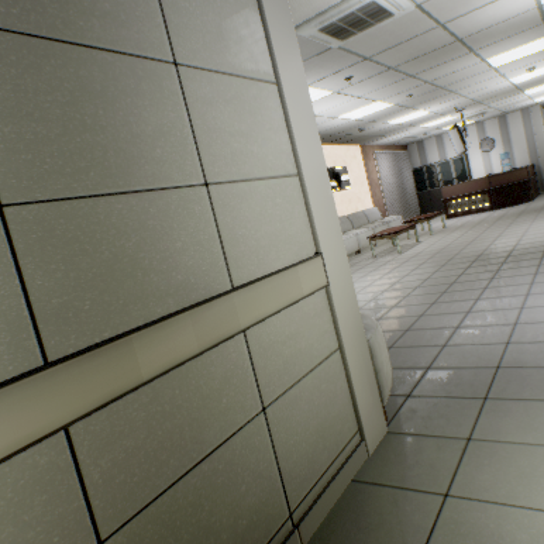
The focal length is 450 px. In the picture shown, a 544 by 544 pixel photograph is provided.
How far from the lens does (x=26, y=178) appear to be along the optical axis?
1242 mm

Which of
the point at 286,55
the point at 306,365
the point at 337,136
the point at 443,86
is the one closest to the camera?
the point at 306,365

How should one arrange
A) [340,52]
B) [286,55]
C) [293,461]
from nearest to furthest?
[293,461]
[286,55]
[340,52]

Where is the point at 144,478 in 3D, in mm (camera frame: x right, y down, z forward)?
(-402, 649, 1419)

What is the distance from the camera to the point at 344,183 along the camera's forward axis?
560 inches

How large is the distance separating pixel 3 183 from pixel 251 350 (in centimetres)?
111

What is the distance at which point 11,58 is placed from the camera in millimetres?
1254

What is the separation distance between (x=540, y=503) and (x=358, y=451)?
87 cm

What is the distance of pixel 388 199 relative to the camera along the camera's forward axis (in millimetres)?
16845

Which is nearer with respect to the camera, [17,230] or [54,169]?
[17,230]

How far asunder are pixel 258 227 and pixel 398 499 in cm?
144

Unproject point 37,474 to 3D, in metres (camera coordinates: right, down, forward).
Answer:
(-0.61, 0.52, 1.17)

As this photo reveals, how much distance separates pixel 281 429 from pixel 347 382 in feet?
2.16

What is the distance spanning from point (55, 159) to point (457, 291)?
17.8 feet

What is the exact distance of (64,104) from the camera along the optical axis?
1365 mm

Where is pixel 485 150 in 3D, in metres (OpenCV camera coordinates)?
(8.51, -4.88, 18.11)

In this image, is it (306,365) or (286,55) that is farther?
(286,55)

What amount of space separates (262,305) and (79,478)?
0.95 metres

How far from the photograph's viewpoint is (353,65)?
21.0 feet

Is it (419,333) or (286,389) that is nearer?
(286,389)

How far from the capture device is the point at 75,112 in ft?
4.57

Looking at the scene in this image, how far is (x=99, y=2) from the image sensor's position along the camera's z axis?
1521 millimetres

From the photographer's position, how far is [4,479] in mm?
1104
